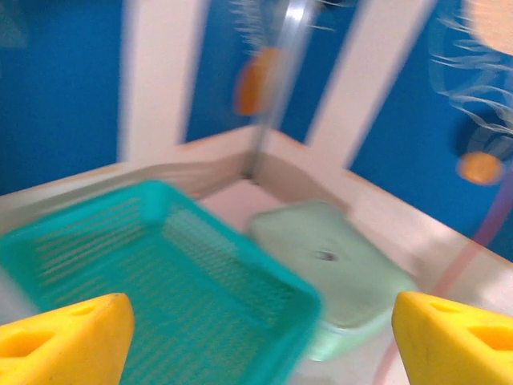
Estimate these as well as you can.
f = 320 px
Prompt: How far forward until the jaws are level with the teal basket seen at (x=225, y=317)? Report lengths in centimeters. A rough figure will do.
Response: 28 cm in the pointing direction.

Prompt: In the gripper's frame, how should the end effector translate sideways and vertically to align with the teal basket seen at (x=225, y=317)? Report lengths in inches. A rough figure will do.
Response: The gripper should go 2 in to the left and 12 in down.

